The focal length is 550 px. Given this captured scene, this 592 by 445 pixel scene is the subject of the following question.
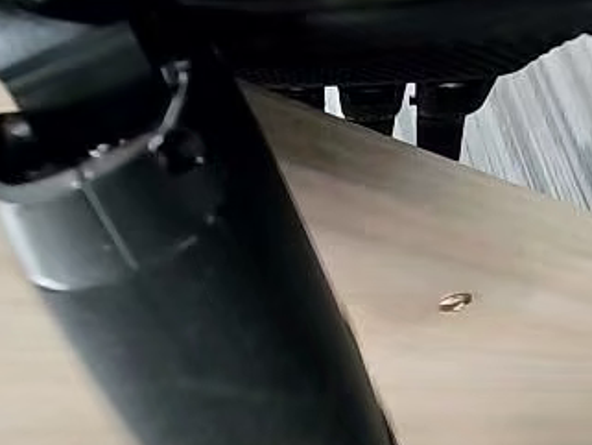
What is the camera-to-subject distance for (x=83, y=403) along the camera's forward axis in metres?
0.167

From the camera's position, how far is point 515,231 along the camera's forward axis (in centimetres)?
13.2

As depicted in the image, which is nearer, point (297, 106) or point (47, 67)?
point (47, 67)

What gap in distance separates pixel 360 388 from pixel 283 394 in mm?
14

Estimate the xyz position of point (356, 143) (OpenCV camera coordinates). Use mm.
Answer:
(11, -14, 101)

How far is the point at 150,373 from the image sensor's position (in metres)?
0.059

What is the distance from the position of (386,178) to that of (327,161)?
0.015 meters

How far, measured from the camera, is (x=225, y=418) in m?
0.062

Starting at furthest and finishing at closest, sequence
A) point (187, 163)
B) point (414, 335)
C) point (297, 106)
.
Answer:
point (414, 335) → point (297, 106) → point (187, 163)

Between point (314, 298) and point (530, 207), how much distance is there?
84 mm

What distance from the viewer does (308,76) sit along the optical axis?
2.71 inches

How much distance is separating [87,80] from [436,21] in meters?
0.036

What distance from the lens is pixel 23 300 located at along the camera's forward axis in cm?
11.5

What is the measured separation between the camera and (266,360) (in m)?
0.062

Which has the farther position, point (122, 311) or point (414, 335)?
point (414, 335)

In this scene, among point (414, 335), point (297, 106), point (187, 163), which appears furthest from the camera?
point (414, 335)

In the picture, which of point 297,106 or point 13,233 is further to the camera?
point 297,106

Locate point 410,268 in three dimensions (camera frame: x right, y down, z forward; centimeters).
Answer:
(2.7, 1.1, 13.3)

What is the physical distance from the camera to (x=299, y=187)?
0.102 meters

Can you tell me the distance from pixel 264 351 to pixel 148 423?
0.015m

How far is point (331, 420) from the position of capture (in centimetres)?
6.8

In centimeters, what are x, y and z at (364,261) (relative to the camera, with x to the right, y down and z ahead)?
(1.5, 0.9, 12.6)
